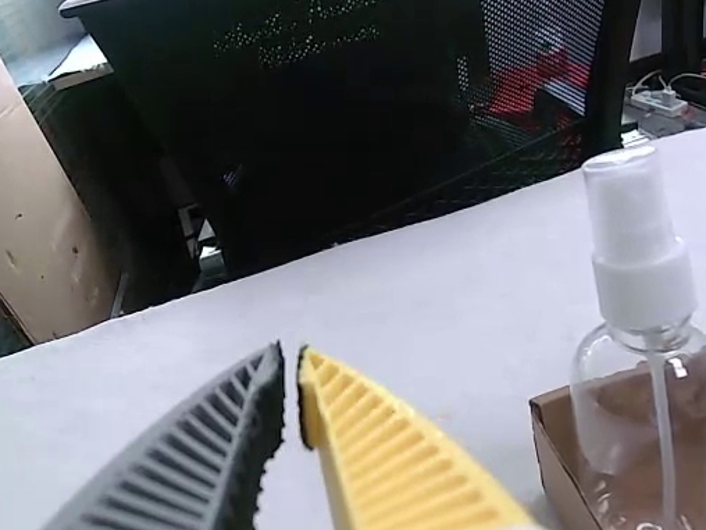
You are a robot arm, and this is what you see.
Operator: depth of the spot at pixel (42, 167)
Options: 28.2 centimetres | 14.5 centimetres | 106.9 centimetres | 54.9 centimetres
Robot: 106.9 centimetres
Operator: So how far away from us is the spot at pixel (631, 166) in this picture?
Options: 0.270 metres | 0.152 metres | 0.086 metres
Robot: 0.152 metres
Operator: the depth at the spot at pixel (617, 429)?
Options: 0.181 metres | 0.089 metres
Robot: 0.181 metres
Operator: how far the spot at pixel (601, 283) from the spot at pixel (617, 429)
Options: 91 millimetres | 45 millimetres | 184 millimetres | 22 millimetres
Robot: 45 millimetres
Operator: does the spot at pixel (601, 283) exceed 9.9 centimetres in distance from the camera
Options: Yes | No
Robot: Yes
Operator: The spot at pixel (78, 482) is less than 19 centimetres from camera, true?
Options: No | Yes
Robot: No
